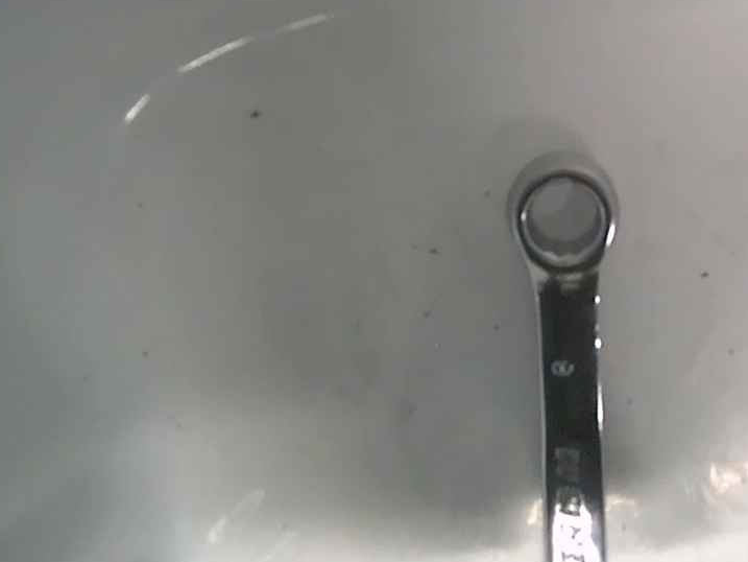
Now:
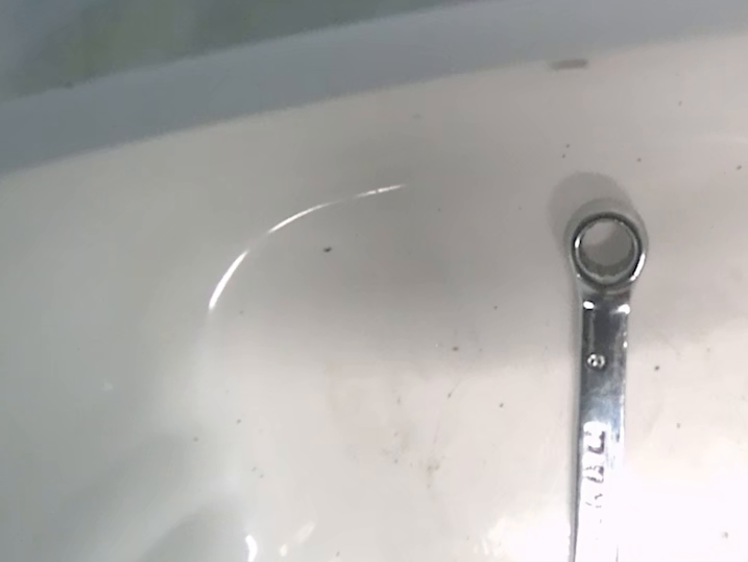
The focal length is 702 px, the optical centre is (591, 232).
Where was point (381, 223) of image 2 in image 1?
[326, 78]
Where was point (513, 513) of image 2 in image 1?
[514, 470]
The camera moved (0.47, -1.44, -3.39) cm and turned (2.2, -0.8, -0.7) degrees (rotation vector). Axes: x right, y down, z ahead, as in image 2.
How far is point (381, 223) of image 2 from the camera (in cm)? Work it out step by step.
Match in image 1: (326, 78)
Lens distortion: small, but non-square pixels can throw off triangulation
Depth by eye: about 12.8 cm
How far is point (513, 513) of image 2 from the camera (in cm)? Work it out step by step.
Match in image 1: (514, 470)
Lens distortion: small, but non-square pixels can throw off triangulation
Depth by eye: about 14.1 cm
